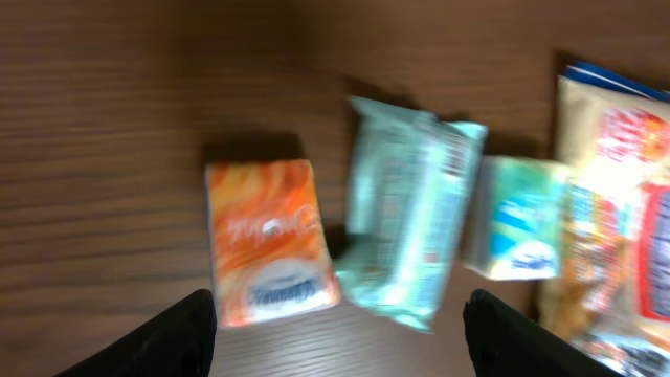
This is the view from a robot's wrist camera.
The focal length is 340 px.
Q1. From the viewpoint of this shot, is pixel 328,58 under 360 mm away?
A1. yes

Q2. Find the depth of pixel 461,145. Tell me briefly.
A2. The range from the camera to pixel 461,145 is 189 mm.

Q3. Given pixel 531,340 and pixel 469,141, return the one closer to the camera. Tell me briefly.
A3. From the camera's viewpoint, the closer of pixel 531,340 and pixel 469,141 is pixel 531,340.

